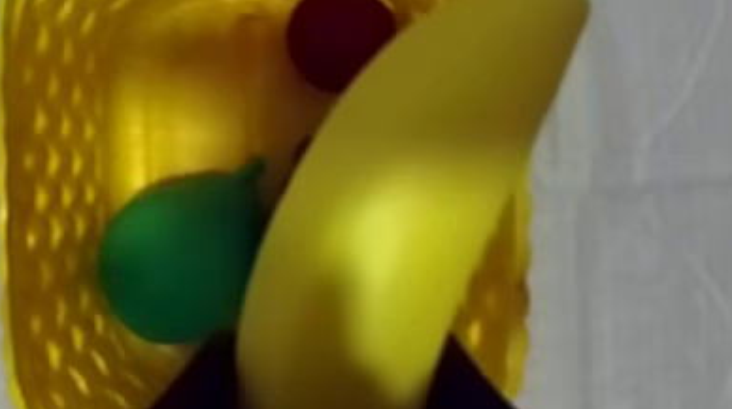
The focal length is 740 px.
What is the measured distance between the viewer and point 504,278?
0.838ft

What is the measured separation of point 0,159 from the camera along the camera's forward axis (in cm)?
20.7

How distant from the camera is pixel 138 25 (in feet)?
1.019

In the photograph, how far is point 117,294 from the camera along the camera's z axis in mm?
258

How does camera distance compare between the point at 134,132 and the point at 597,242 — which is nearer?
the point at 134,132

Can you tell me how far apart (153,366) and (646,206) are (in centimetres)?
25.0

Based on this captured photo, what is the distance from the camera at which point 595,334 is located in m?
0.357

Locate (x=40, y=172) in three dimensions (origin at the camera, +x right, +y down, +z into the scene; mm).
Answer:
(-112, -11, 235)

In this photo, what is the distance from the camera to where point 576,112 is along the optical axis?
0.350 m

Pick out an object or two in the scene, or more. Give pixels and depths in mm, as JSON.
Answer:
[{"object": "green fruit", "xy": [176, 255], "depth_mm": 263}, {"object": "small red fruit", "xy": [336, 31], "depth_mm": 295}]

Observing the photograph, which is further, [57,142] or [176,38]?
[176,38]

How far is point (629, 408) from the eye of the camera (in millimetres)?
364

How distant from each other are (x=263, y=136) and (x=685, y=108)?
219 millimetres

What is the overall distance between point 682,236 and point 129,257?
275mm

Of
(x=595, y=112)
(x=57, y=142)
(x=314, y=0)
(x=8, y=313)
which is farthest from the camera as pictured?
(x=595, y=112)

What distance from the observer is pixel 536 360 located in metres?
0.352

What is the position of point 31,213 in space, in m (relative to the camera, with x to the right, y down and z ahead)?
(-0.114, 0.004, 0.231)

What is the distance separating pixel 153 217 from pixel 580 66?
0.707ft
